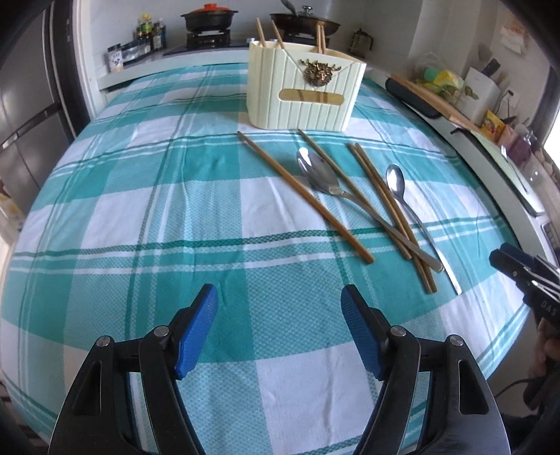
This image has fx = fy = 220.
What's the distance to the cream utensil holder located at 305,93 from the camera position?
Roughly 24.9cm from the viewpoint.
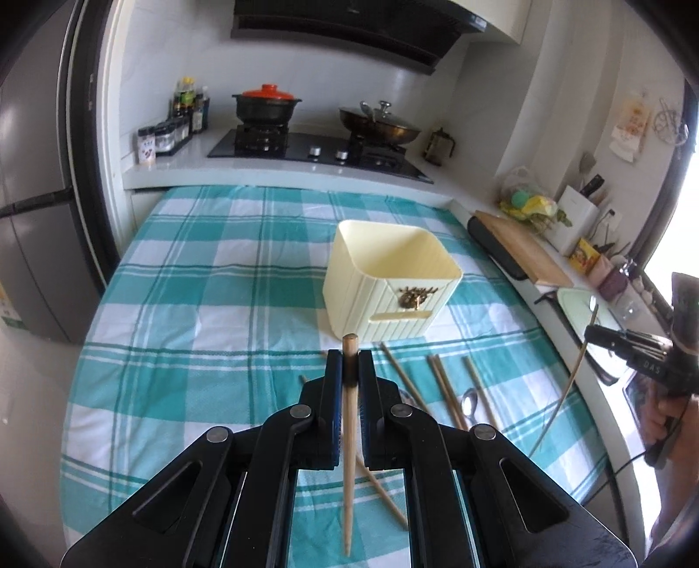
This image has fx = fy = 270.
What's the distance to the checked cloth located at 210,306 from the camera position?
Roughly 35.9cm from the viewpoint.
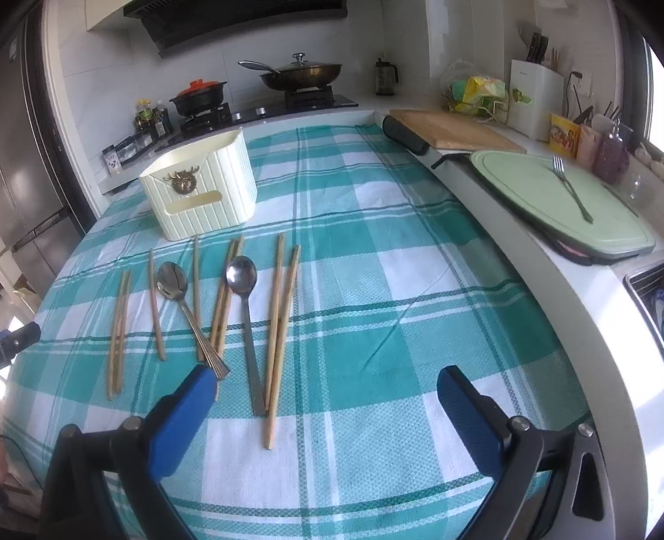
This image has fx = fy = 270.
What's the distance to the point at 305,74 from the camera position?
Roughly 75.5cm from the viewpoint.
